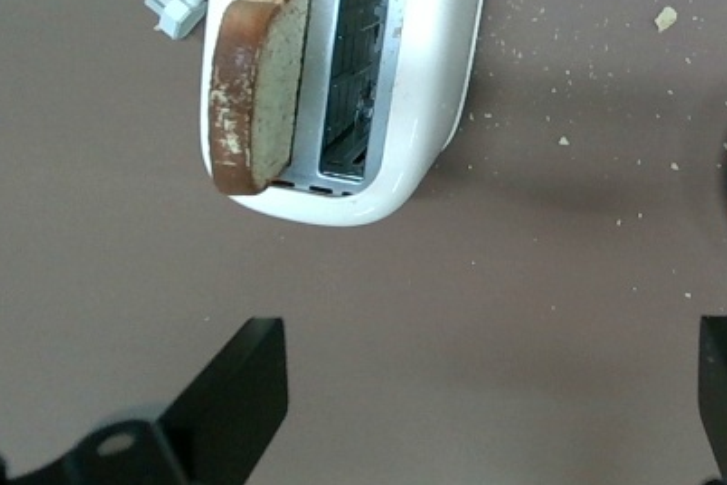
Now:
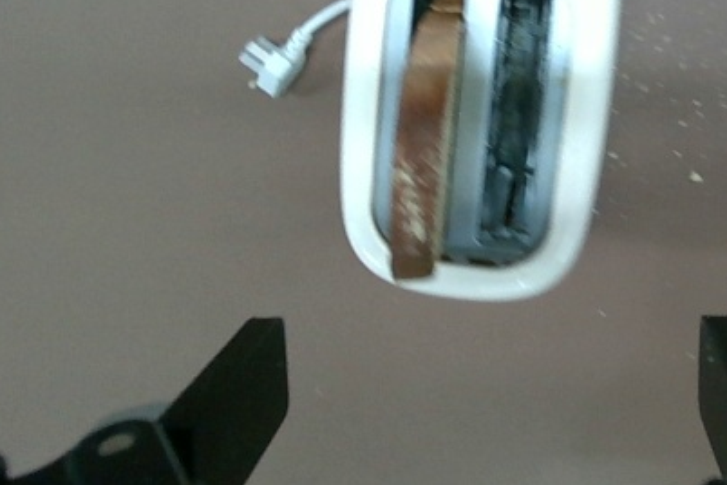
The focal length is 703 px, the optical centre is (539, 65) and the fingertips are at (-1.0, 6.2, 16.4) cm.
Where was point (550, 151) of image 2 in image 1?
[387, 95]
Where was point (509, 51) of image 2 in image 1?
[375, 6]
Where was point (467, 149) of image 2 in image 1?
[313, 89]
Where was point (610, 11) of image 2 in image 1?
out of view
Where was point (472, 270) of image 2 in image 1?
[308, 195]
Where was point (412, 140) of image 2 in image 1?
[229, 65]
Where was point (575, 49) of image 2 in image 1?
[409, 3]
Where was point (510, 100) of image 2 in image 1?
[362, 49]
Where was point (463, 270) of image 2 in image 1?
[299, 194]
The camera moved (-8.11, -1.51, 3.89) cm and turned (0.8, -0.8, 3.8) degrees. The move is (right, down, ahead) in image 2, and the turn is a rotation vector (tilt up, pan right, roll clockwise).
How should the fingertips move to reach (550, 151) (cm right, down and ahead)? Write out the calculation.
In image 1: (387, 95)
Lens distortion: small
With the camera's turn undone = (387, 95) rotated by (-0.8, 0.8, -3.8) degrees = (400, 114)
Parallax in x = 400 - 550 = -150 px
Pixels from centre = 400 - 539 = -139 px
Depth = (focal length * move right - pixels from centre * move ahead) / parallax = (703 * (-8.11) - (-139) * 3.89) / (-150) = (-5701.33 - (-540.71)) / (-150) = -5160.62 / (-150) = 34.4 cm
Right of the camera = (x - centre x) * depth / focal length = (550 - 539) * 34.4 / 703 = 0.5 cm
Down from the camera = (y - centre y) * depth / focal length = (151 - 65) * 34.4 / 703 = 4.2 cm
Offset = (right, down, depth) - fingertips = (0.5, 4.2, 34.4) - (-1.0, 6.2, 16.4) = (1.5, -2.0, 18.0) cm
If I closed now, would that point be between the fingertips? no
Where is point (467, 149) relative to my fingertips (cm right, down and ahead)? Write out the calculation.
In image 1: (313, 89)
Lens distortion: small
With the camera's turn undone = (313, 89) rotated by (-0.8, 0.8, -3.8) degrees = (326, 113)
Parallax in x = 326 - 467 = -141 px
Pixels from centre = 326 - 539 = -213 px
Depth = (focal length * move right - pixels from centre * move ahead) / parallax = (703 * (-8.11) - (-213) * 3.89) / (-141) = (-5701.33 - (-828.57)) / (-141) = -4872.76 / (-141) = 34.6 cm
Right of the camera = (x - centre x) * depth / focal length = (467 - 539) * 34.6 / 703 = -3.5 cm
Down from the camera = (y - centre y) * depth / focal length = (149 - 65) * 34.6 / 703 = 4.1 cm
Offset = (right, down, depth) - fingertips = (-3.5, 4.1, 34.6) - (-1.0, 6.2, 16.4) = (-2.5, -2.1, 18.2) cm
If I closed now, would that point be between the fingertips? no
